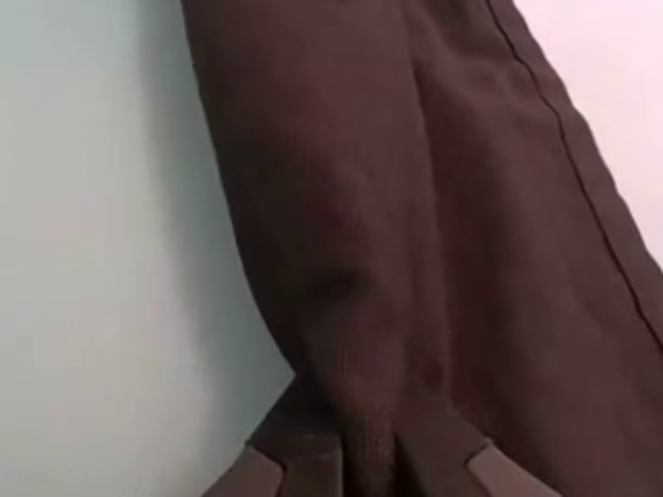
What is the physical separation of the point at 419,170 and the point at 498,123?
29mm

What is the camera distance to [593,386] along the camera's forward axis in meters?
0.130

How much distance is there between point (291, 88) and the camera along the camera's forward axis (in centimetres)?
12.5

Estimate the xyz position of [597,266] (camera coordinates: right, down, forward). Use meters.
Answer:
(0.055, 0.004, 0.144)

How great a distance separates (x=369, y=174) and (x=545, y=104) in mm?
60

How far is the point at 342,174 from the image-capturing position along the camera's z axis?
0.118m

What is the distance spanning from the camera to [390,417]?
3.30 inches

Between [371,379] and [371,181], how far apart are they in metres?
0.039

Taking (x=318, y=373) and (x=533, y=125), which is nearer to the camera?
(x=318, y=373)

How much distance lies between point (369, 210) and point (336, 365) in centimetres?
3.0

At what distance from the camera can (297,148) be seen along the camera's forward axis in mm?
119

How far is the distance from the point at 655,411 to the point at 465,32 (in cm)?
9.2

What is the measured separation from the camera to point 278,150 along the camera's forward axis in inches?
4.70

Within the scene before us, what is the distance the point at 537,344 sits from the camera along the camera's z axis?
0.421 feet

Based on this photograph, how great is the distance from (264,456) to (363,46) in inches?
3.57

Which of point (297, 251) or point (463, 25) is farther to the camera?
point (463, 25)

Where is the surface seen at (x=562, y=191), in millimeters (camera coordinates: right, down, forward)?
(49, -12, 149)

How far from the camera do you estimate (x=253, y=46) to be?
5.03 inches

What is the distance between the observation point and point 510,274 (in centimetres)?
13.2

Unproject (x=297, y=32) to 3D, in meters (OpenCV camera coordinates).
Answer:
(-0.007, -0.041, 0.131)
